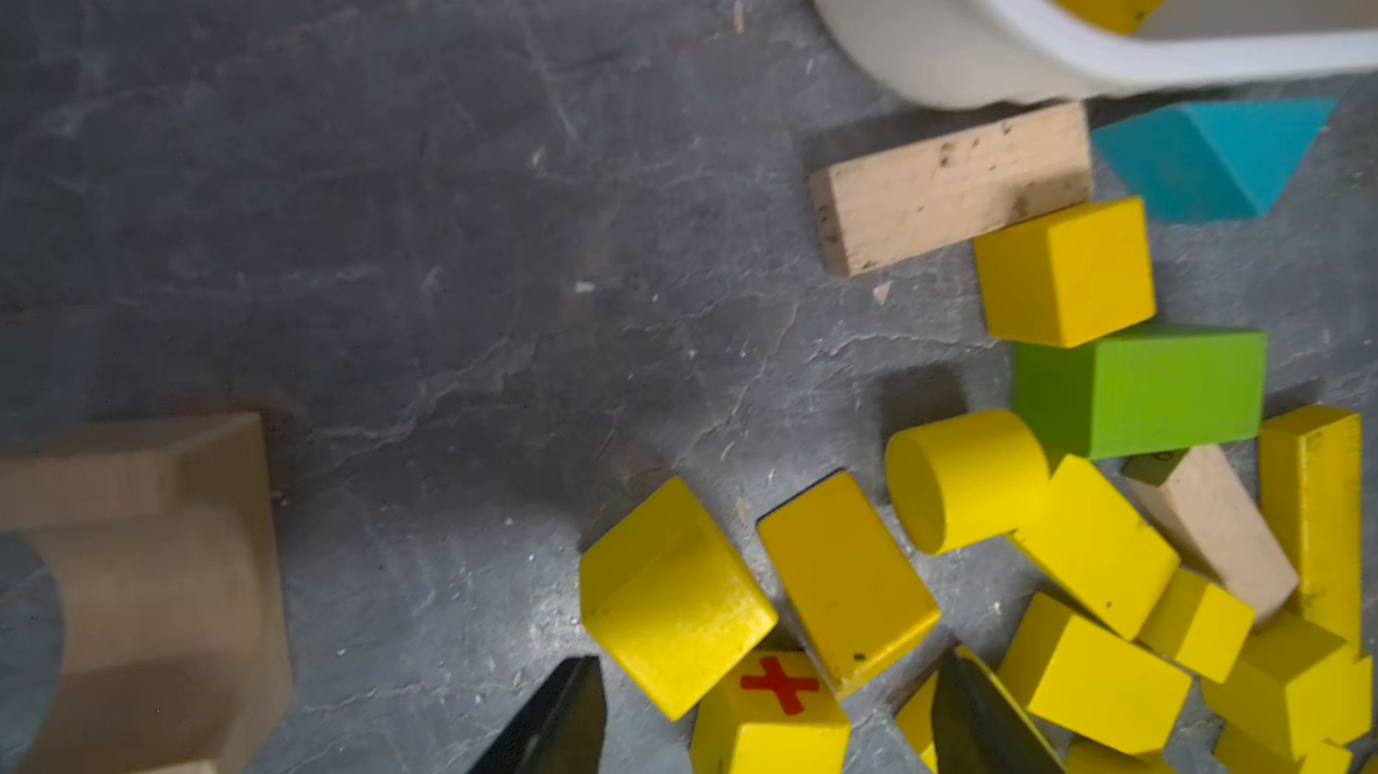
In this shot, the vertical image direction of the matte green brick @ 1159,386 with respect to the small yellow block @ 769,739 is up.
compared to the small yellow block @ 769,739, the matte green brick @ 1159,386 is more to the right in this shot.
